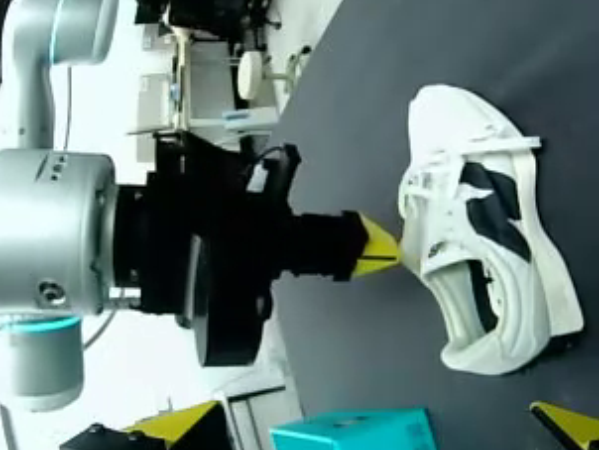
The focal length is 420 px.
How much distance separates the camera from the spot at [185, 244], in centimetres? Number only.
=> 22.1
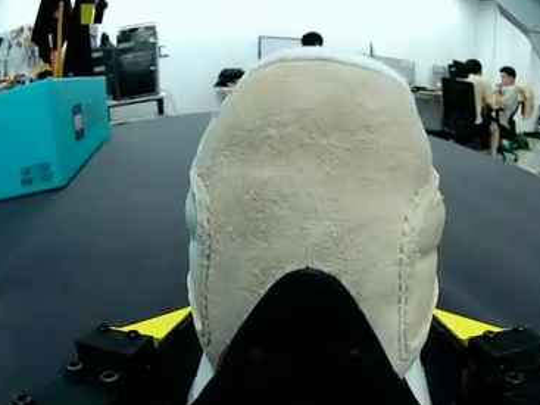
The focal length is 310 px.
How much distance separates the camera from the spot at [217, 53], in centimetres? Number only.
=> 281.3
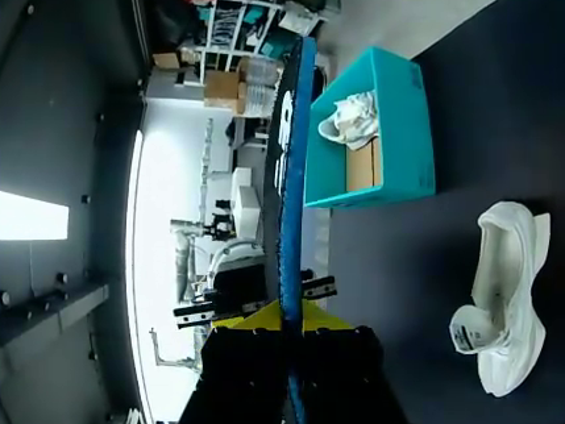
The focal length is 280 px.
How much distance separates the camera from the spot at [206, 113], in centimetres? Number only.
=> 460.7
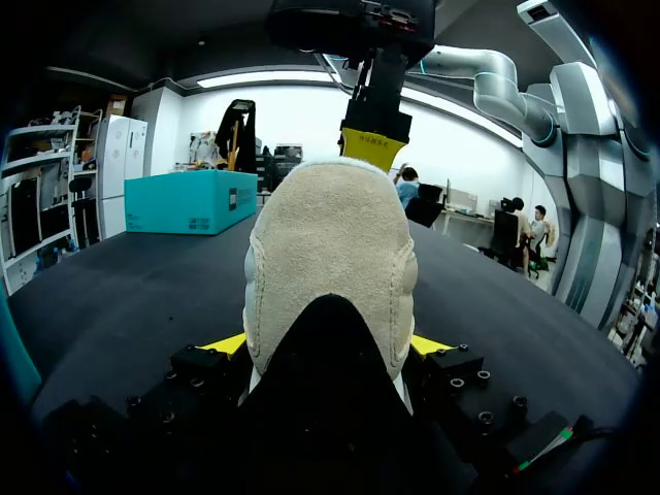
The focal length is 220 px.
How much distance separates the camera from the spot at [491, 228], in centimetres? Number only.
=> 336.0
